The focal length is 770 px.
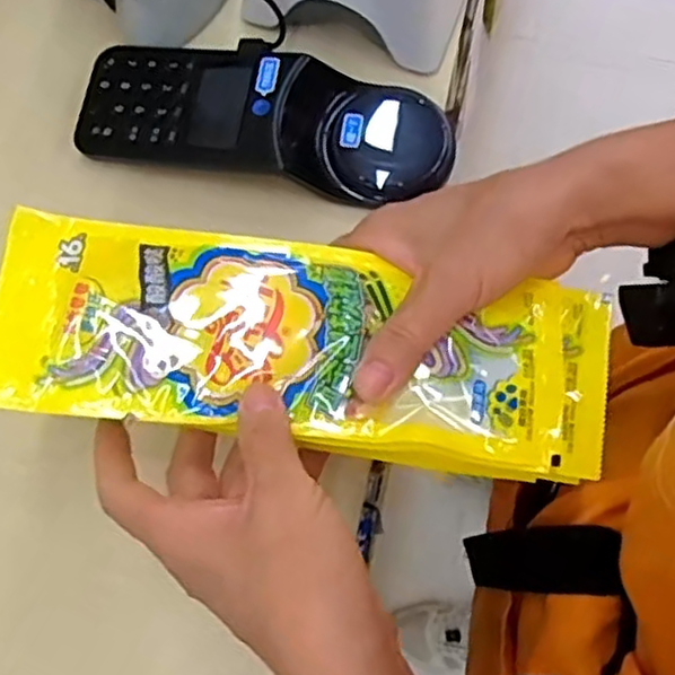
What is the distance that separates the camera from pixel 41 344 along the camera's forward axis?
0.32m

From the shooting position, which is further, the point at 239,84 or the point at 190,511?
the point at 239,84

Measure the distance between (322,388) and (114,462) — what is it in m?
0.09

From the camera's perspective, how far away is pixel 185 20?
469 mm

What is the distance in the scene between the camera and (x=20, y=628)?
0.41 meters

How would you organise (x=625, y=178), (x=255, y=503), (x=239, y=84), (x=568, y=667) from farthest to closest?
1. (x=239, y=84)
2. (x=568, y=667)
3. (x=625, y=178)
4. (x=255, y=503)

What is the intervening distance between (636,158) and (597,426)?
0.377ft

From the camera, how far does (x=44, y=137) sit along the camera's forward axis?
0.47m

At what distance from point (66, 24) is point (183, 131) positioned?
0.12 m

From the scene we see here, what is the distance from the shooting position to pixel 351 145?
1.461ft

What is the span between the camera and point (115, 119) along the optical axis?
0.45 m

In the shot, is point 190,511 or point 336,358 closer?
point 190,511

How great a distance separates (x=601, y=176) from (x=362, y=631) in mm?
201

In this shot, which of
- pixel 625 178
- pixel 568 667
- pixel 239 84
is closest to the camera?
pixel 625 178

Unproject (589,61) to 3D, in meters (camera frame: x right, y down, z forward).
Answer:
(0.503, -0.551, 1.529)

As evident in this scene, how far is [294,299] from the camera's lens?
1.086 feet

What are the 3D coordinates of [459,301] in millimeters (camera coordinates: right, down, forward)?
(50, -15, 319)

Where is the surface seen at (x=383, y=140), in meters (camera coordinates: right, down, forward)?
(0.027, -0.117, 0.455)

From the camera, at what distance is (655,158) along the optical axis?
1.043ft

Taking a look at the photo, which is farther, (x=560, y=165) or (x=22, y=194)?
(x=22, y=194)

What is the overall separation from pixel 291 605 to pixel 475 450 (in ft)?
0.34

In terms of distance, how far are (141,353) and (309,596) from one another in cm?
12.7

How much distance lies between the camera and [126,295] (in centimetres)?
32.7
